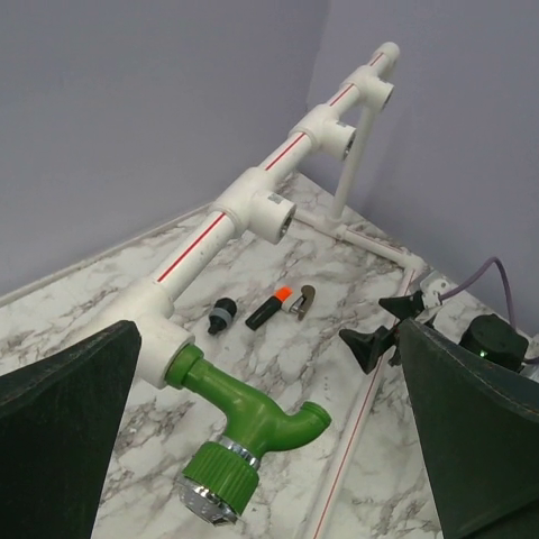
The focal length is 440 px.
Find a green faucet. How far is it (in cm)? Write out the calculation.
Position in the image: (219, 480)
Opposite edges: (194, 511), (253, 387)
Size in pixels = sqrt((253 - 194)^2 + (511 - 387)^2) = 137 px
Physical size ≈ 7.1 cm
Distance from the camera = focal length * physical size / size in pixels = 440 * 7.1 / 137 = 22.8 cm
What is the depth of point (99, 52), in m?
0.575
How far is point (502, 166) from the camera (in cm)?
75.8
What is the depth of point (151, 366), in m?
0.256
